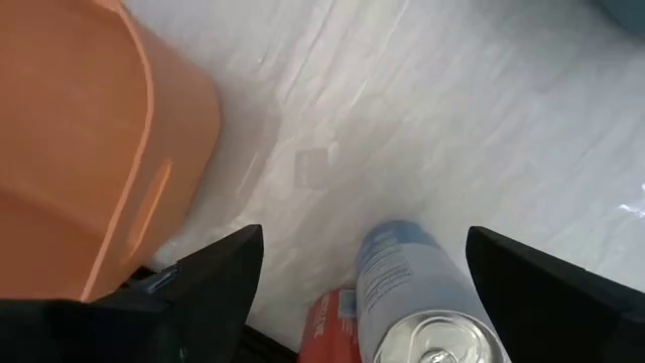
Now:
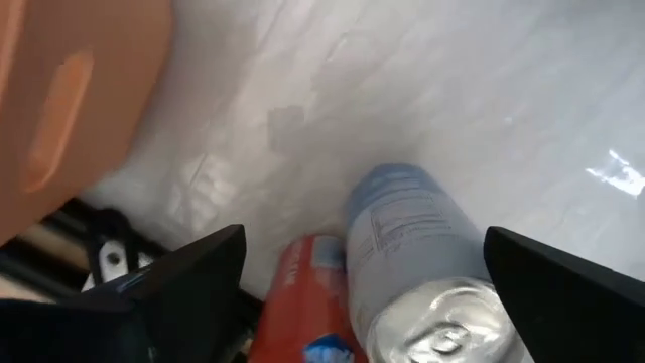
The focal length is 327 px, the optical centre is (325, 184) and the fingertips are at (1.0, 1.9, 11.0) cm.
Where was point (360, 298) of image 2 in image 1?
[366, 337]
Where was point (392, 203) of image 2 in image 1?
[390, 251]
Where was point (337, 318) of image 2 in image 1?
[357, 360]
